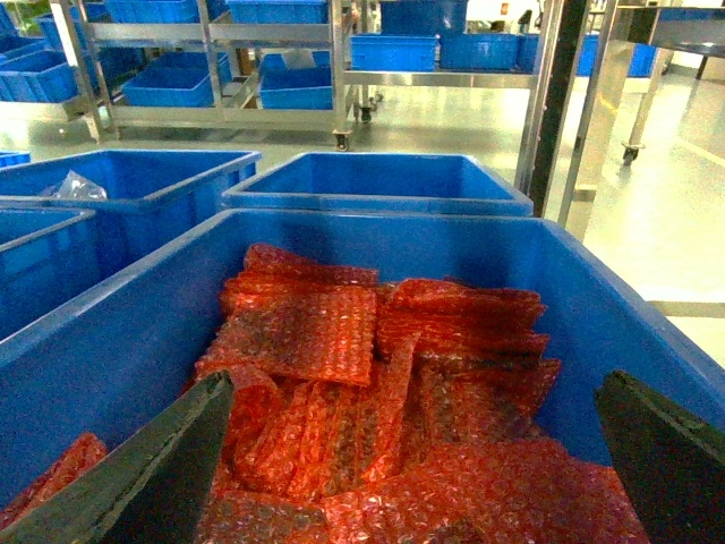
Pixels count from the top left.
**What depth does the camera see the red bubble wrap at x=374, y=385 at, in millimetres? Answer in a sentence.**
The distance between the lens and the red bubble wrap at x=374, y=385 is 347 mm.

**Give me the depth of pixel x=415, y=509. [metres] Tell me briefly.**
The camera sees pixel x=415, y=509 at a depth of 0.219 m.

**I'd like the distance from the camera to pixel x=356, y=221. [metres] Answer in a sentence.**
Seen from the camera, pixel x=356, y=221 lies at a depth of 0.478 m.

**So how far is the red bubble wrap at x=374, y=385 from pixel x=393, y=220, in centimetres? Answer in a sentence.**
The direct distance between the red bubble wrap at x=374, y=385 and pixel x=393, y=220 works out to 19.5 cm.

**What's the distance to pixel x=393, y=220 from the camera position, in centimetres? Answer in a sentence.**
The estimated depth of pixel x=393, y=220 from the camera is 47.6 cm.

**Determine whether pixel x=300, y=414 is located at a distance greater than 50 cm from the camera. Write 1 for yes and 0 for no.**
0

